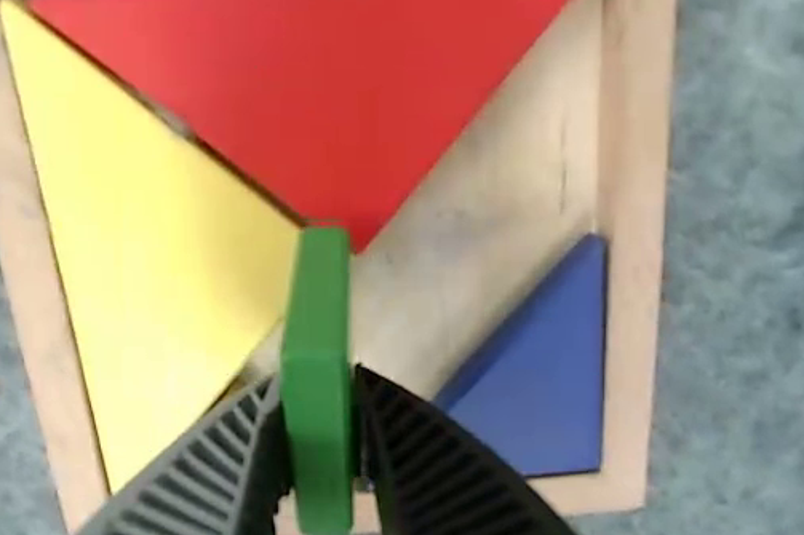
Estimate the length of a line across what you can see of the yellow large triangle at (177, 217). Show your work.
Actual span ≈ 3.9 cm
Edges: (53, 246), (263, 198)
Span in pixels = √((263 - 53)² + (246 - 198)²) = 215 px
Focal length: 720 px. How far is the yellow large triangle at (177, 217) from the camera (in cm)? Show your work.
Distance from the camera = focal length × actual span / span in pixels = 720 × 3.9 / 215 = 13.1 cm
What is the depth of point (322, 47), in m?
0.12
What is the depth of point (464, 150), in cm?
13.5
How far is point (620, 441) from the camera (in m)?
0.15
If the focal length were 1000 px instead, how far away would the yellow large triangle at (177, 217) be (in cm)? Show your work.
Distance from the camera = focal length × actual span / span in pixels = 1000 × 3.9 / 215 = 18.1 cm
